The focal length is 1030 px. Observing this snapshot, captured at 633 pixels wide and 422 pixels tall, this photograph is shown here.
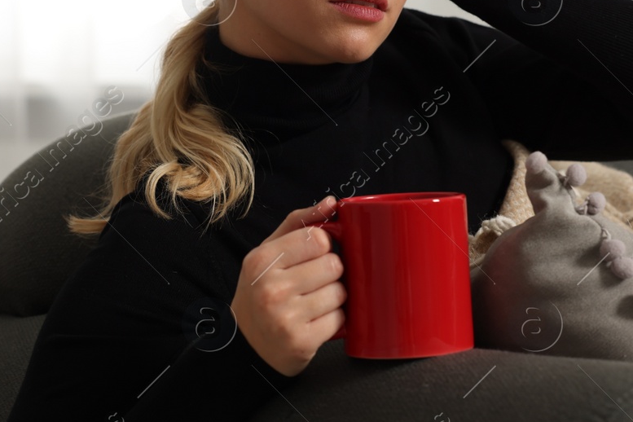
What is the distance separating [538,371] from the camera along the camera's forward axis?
0.64 metres

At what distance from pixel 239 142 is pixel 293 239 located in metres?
0.31

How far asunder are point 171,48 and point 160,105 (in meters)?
0.11

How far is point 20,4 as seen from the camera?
2608mm

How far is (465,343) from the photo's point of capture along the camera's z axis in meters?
0.73

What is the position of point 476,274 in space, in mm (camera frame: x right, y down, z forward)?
(129, 51, 832)

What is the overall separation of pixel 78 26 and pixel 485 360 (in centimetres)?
219

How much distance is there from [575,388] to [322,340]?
196 millimetres

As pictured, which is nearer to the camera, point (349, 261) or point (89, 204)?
point (349, 261)

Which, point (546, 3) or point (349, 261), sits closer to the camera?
point (349, 261)

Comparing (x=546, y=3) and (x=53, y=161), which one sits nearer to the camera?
(x=546, y=3)

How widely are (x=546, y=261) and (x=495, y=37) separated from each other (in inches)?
22.8

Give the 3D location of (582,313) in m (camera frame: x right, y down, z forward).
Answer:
(0.20, 0.08, 0.75)

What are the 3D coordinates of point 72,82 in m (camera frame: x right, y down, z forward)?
(-0.62, -0.33, 2.68)

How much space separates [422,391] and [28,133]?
2.17 m

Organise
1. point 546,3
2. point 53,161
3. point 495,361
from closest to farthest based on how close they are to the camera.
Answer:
point 495,361
point 546,3
point 53,161

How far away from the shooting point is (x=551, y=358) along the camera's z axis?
66 cm

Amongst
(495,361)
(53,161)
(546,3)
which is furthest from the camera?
(53,161)

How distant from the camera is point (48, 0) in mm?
2631

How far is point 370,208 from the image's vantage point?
2.30 feet

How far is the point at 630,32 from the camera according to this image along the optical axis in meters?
1.09

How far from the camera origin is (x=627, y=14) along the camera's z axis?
3.61 ft

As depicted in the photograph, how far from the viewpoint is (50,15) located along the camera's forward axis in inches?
104
